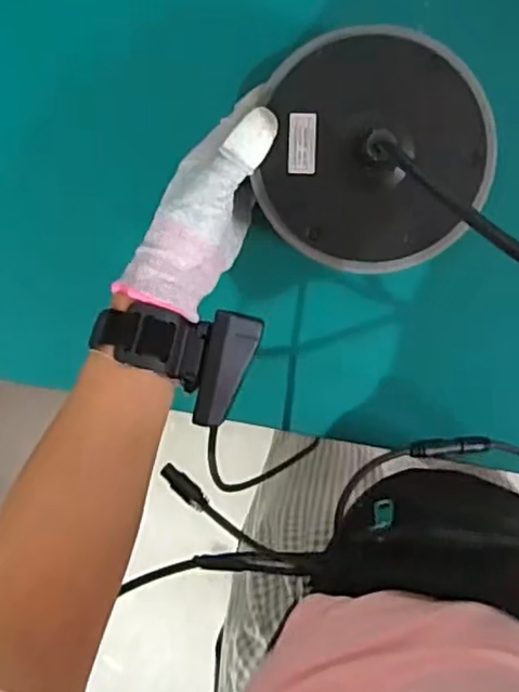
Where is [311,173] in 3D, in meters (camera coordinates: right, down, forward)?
(0.031, -0.104, 0.385)

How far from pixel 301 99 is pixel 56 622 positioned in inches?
11.57

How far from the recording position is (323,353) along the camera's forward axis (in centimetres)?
50.8

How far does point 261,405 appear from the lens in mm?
510

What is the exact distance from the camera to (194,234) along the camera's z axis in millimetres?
387

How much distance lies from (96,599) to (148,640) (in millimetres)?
1127

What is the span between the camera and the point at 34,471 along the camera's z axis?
1.183 ft

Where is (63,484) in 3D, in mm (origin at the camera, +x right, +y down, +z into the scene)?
(-97, 66, 352)

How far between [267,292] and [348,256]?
10.5 centimetres

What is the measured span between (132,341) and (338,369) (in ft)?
0.604

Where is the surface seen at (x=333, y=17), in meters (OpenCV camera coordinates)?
(0.070, -0.311, 0.586)

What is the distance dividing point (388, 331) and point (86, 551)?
0.263 meters

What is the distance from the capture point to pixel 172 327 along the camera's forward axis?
38.8 centimetres

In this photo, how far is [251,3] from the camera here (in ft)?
1.904

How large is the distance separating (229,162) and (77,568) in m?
0.222

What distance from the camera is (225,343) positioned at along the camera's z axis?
40.9 centimetres

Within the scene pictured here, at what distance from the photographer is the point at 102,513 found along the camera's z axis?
1.162 feet

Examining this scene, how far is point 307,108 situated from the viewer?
0.374 meters
